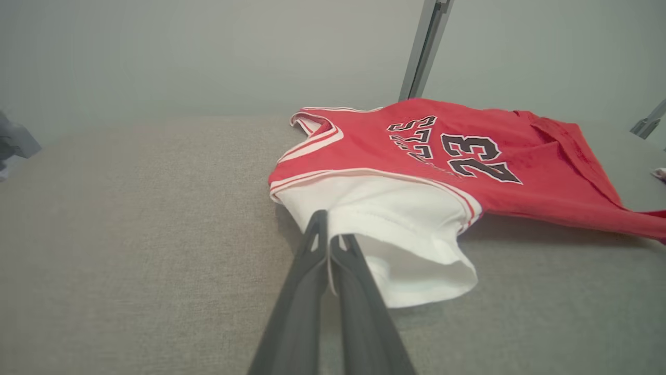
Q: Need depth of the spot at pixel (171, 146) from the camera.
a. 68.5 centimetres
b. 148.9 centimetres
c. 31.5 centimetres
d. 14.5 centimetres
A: c.
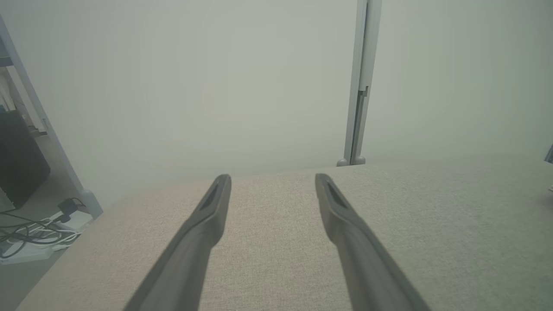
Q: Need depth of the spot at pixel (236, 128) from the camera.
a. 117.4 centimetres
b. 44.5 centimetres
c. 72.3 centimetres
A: c.
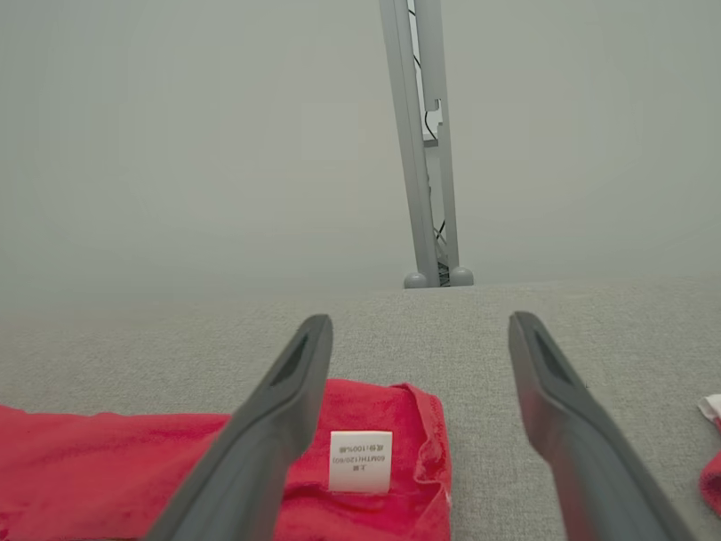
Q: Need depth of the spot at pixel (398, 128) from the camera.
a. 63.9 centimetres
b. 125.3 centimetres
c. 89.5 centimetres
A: a.
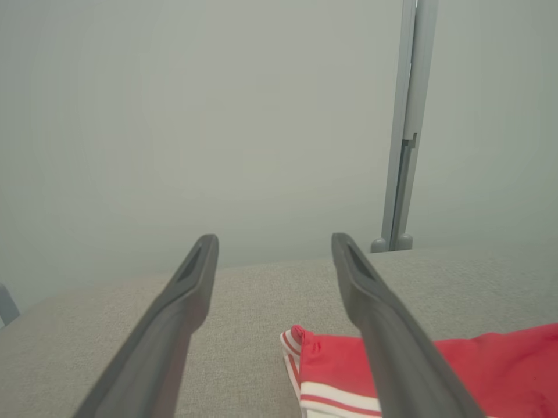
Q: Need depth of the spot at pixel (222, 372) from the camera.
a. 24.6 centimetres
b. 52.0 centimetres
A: a.
